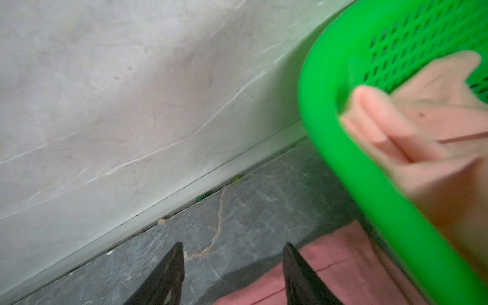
How far must the end effector move forward until its tips are level with the green basket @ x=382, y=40, in cm?
6.8
wrist view, how much up or down to line the jaws with the green basket, in cm? Use signs: + is up.
+9.8
What two moves in the plane normal to the approach direction would put the TCP in line with the cloth @ x=351, y=264, in cm? Use signs: + is right and up.
(+9.3, -4.4)
how much left or right till im lined up with the green basket
Answer in cm. Use signs: + is right.
+9.9
Along the gripper's pointing direction, would the cloth @ x=351, y=264 lie beyond a 0.9 cm advance?
yes
